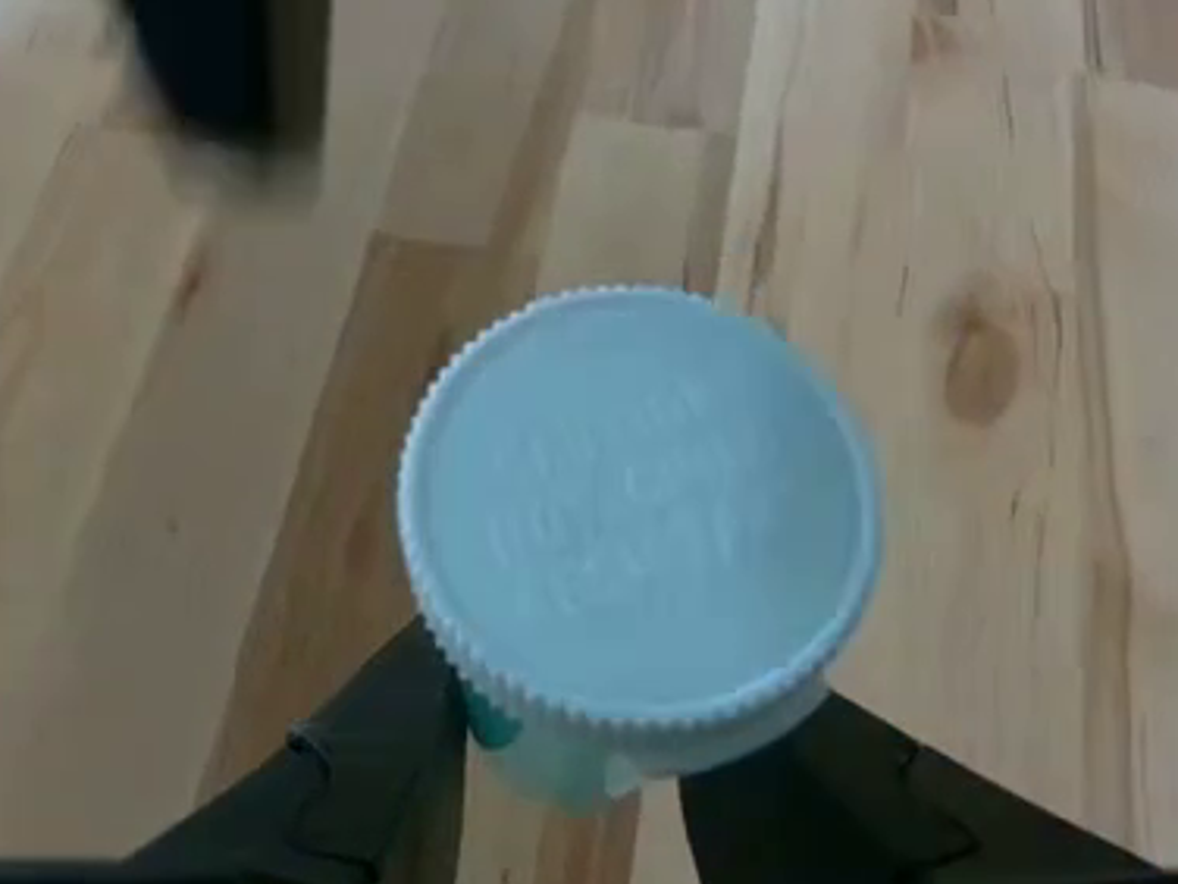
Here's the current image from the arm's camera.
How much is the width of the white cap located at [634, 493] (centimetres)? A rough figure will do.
3cm.
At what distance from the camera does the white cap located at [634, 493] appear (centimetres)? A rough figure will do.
6cm.
